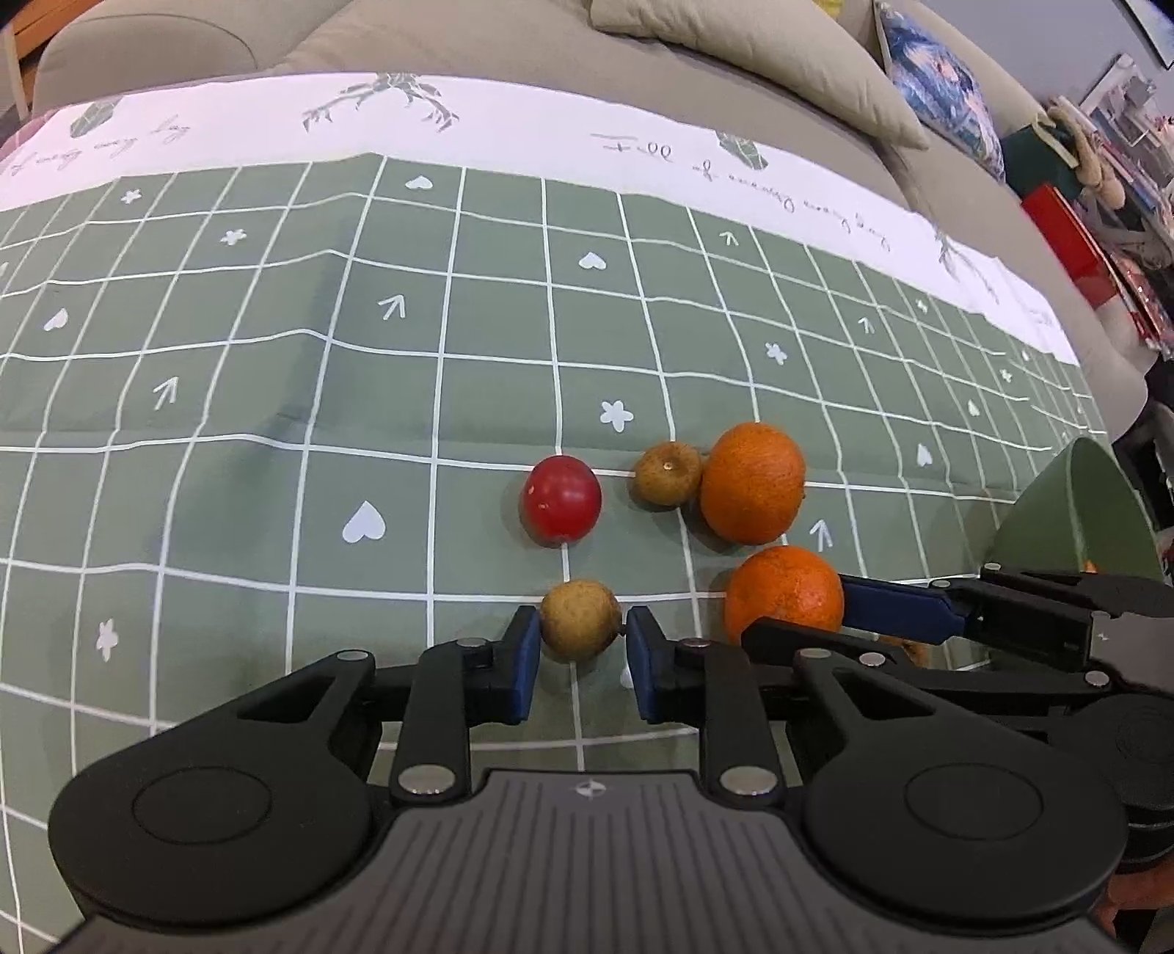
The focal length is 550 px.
**70 mm: is the red fruit wider than that?**
no

**What depth would a depth sensor at the camera report for the tablecloth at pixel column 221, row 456?**
161 mm

**Please give distance of the red fruit at pixel column 562, row 500 from the tablecloth.**
123 mm

